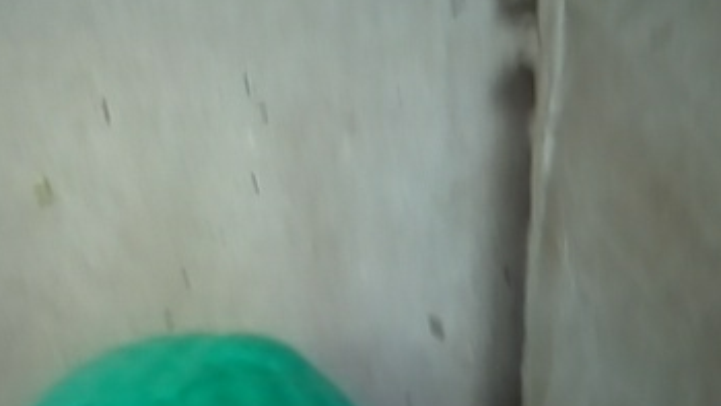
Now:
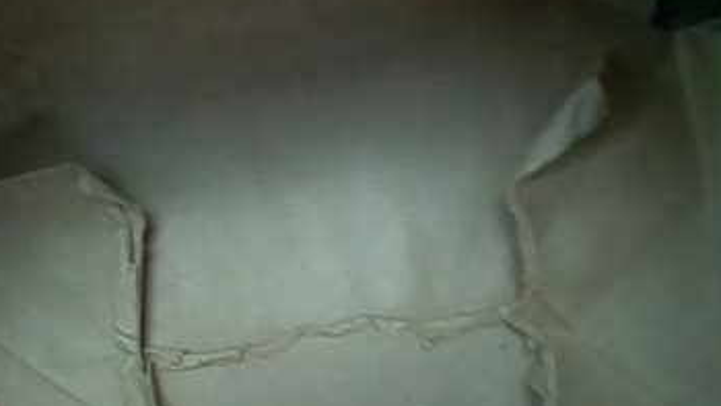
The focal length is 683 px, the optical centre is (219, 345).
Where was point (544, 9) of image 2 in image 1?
out of view
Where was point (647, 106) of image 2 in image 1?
out of view
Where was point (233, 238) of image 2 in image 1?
out of view
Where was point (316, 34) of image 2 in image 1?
out of view
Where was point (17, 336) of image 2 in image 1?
out of view
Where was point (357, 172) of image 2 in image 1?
out of view
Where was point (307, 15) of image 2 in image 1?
out of view
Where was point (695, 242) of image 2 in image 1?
out of view
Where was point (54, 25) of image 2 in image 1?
out of view
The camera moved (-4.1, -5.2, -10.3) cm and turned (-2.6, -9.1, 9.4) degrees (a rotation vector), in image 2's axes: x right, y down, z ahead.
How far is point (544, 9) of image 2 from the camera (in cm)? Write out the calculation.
Match in image 1: out of view, so can't triangulate
Estimated depth ~ 16.7 cm
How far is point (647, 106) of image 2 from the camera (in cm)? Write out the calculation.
Match in image 1: out of view, so can't triangulate
Estimated depth ~ 16.4 cm
